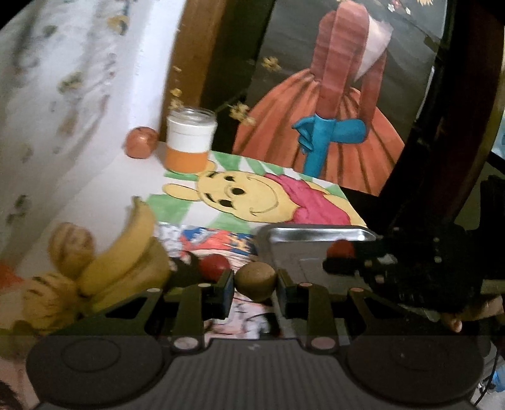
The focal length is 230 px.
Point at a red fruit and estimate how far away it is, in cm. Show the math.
Pixel: (213, 265)
Edges: (202, 276), (224, 256)
Apparent span = sqrt((224 - 202)^2 + (276 - 256)^2) = 30 px
True span: about 3.0 cm
Depth = focal length * true span / apparent span = 230 * 3.0 / 30 = 23.0 cm
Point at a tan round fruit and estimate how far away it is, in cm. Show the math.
Pixel: (256, 278)
Edges: (246, 296), (266, 263)
Apparent span = sqrt((266 - 246)^2 + (296 - 263)^2) = 39 px
True span: about 2.5 cm
Depth = focal length * true span / apparent span = 230 * 2.5 / 39 = 14.7 cm
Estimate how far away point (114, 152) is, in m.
0.38
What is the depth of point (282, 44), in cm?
52.3
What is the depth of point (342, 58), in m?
0.55
